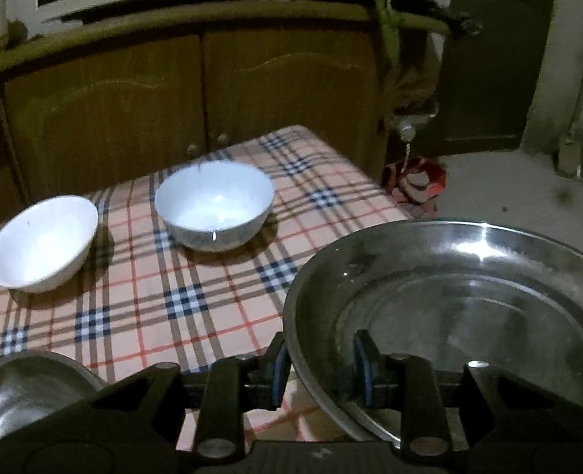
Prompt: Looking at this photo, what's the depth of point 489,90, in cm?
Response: 148.9

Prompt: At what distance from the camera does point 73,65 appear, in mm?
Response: 471

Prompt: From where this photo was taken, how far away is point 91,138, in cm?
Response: 55.7

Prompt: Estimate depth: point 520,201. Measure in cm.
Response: 135.6

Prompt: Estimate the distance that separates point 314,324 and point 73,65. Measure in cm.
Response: 58.5

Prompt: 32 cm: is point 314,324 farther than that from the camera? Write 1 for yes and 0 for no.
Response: 0

